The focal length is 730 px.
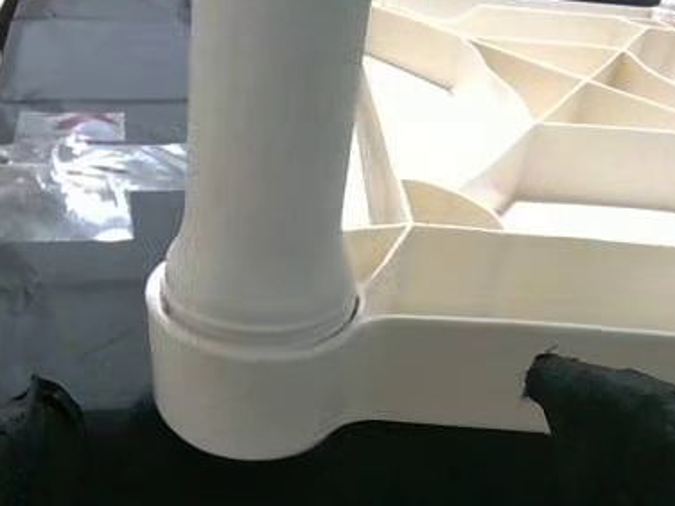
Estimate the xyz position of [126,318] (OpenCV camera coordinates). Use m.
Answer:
(-0.071, 0.022, 0.240)

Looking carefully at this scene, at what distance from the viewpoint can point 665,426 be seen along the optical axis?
7.7 centimetres

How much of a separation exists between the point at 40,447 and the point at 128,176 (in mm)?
266

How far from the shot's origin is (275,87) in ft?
0.509

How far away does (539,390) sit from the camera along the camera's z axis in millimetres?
104

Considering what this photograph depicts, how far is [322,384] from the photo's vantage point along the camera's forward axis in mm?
186

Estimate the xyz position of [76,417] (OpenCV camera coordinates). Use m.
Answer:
(-0.037, 0.023, 0.099)

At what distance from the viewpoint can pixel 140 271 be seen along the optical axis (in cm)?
26.7

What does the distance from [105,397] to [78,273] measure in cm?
7.1

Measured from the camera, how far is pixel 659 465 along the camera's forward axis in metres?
0.076

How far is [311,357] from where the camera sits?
0.179m

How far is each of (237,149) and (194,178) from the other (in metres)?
0.016

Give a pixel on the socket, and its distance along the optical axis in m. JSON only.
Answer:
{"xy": [248, 379], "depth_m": 0.177}

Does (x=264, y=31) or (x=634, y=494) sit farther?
(x=264, y=31)

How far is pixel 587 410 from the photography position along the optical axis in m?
0.091

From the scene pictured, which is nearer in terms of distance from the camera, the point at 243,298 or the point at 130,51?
the point at 243,298

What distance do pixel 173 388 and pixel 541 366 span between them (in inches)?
4.35

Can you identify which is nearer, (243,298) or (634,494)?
(634,494)
